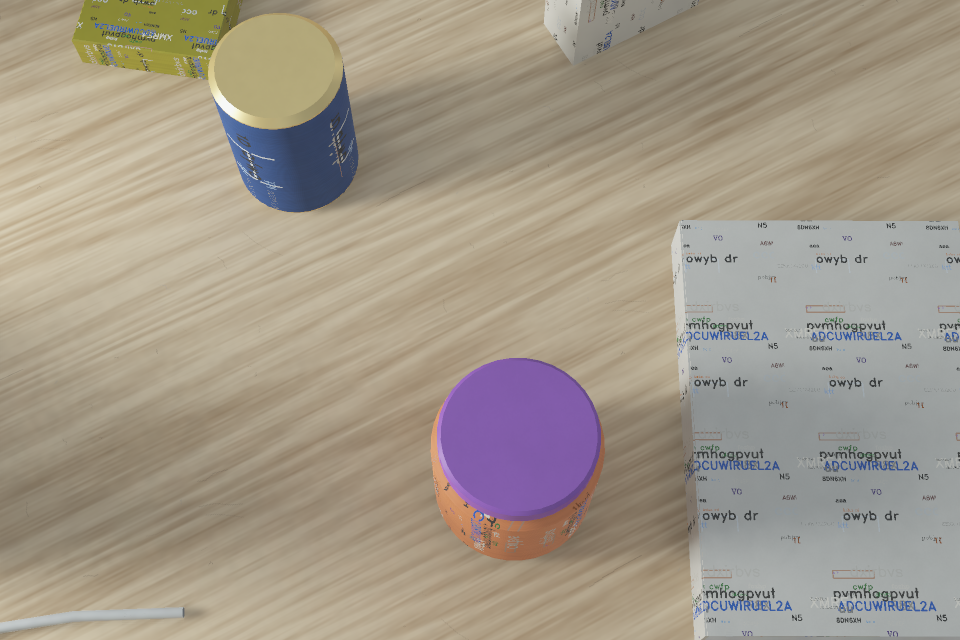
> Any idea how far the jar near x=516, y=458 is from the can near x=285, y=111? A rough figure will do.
23 centimeters
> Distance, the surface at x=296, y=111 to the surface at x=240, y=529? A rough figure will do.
23 centimeters
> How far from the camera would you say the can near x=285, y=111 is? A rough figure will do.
69 centimeters
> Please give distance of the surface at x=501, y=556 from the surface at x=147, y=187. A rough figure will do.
32 centimeters
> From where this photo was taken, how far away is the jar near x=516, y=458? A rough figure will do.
63 centimeters
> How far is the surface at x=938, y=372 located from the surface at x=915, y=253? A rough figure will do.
7 centimeters
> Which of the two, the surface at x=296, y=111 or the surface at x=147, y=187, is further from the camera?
The surface at x=147, y=187
